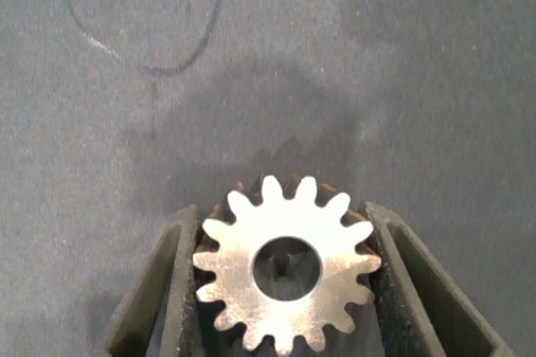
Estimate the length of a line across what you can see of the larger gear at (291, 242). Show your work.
Actual size ~ 3.6 cm
Opposite edges: (269, 334), (307, 177)
Size in the image = sqrt((307 - 269)**2 + (334 - 177)**2) = 162 px
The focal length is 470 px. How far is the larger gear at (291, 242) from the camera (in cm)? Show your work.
Depth = focal length * actual size / size in the image = 470 * 3.6 / 162 = 10.4 cm
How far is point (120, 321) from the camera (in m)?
0.08
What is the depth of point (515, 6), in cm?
11.4
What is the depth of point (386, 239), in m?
0.10
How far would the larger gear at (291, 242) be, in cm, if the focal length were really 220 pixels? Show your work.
Depth = focal length * actual size / size in the image = 220 * 3.6 / 162 = 4.9 cm
